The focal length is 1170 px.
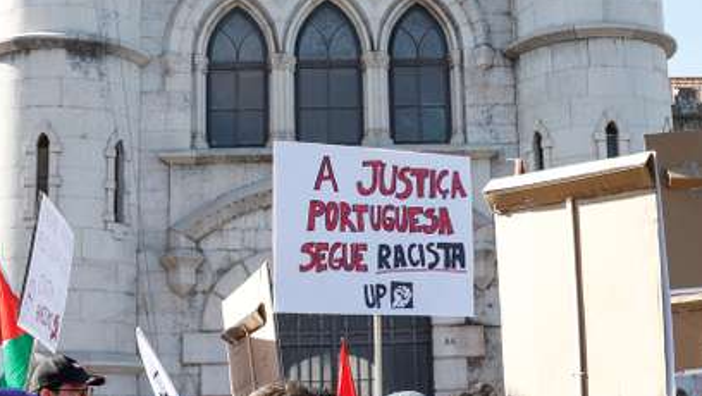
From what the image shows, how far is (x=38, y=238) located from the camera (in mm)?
9221

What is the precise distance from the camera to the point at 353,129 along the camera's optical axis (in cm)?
1724

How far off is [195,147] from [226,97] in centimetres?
94

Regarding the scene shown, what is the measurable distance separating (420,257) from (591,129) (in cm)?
818

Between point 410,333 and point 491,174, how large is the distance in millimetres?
2590

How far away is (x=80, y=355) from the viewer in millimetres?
15403

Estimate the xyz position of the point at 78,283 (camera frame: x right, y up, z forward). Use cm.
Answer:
(-364, -113, 1557)

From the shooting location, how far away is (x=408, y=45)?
690 inches

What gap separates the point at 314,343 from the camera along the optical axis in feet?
53.9

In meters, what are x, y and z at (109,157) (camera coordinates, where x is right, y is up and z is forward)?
(-3.37, 0.56, 16.25)

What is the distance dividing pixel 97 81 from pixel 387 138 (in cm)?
419

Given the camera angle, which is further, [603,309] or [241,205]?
[241,205]

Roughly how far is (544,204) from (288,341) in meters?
11.2

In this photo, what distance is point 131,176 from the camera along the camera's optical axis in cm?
1660

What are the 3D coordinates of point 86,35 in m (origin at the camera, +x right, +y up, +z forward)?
(-3.67, 2.26, 16.19)

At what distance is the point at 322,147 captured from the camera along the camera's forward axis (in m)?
8.53

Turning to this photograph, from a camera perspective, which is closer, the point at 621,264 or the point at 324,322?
the point at 621,264

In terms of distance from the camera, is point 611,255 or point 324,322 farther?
point 324,322

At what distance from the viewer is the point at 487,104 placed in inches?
674

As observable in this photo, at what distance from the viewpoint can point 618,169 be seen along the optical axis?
16.9 ft

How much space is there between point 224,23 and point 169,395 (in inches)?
395
